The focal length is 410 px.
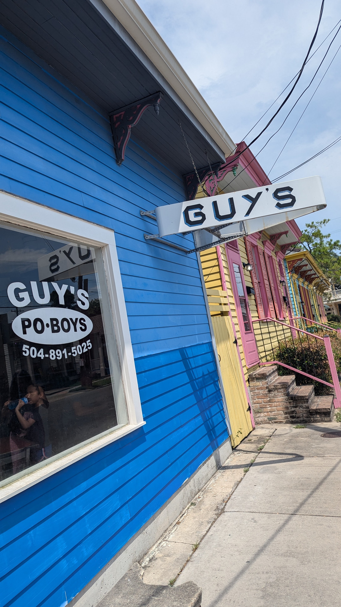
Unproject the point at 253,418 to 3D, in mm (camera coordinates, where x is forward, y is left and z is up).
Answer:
(7844, -1595, -2201)

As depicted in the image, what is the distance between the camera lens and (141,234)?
4770mm

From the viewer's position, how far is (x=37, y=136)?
10.7 feet

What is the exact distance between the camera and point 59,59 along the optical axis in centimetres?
362

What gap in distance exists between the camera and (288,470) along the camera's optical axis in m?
5.21

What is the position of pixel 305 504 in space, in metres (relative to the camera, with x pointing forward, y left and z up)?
(4.16, -1.38, -2.04)

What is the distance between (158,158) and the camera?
226 inches

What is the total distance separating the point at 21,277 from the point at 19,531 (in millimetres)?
1584

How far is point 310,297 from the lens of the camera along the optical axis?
28078mm

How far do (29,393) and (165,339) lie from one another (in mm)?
2267

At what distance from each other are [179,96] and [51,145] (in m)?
2.17

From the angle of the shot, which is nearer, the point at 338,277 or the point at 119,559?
the point at 119,559

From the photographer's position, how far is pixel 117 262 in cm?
400

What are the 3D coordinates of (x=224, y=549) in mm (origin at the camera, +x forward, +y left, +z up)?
(3580, -476, -2148)

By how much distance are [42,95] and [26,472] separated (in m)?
2.94

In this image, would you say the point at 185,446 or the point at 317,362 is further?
the point at 317,362

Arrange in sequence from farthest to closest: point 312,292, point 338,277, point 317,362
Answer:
point 338,277
point 312,292
point 317,362

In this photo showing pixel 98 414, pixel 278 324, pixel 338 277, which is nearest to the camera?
pixel 98 414

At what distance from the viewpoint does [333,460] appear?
525 cm

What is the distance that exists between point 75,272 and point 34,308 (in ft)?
2.20

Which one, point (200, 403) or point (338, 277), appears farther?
point (338, 277)

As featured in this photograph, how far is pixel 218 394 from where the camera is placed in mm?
6363

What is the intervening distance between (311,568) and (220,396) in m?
3.43
